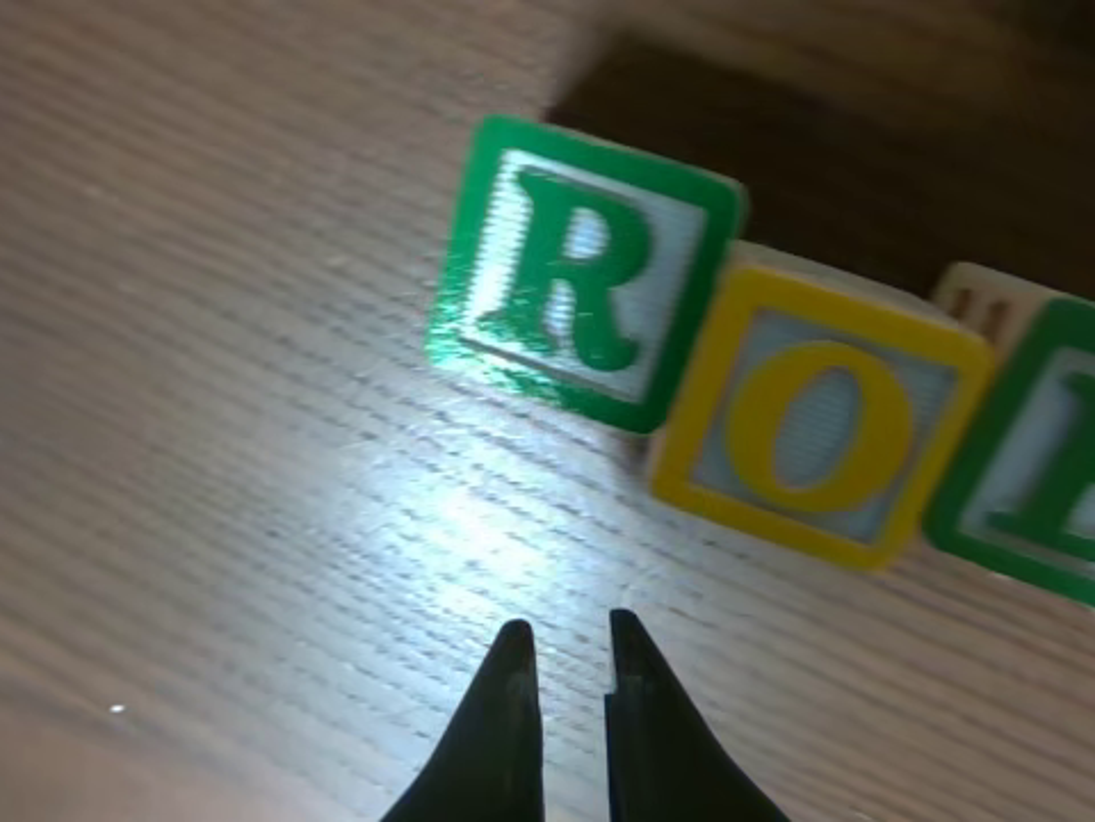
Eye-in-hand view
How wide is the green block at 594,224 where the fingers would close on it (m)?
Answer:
Looks like 0.029 metres.
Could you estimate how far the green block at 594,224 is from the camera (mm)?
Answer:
Around 80 millimetres.
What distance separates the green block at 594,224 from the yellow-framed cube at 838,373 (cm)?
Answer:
About 3.1 centimetres apart.
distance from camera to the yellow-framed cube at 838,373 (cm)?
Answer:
It's about 7.9 centimetres away.
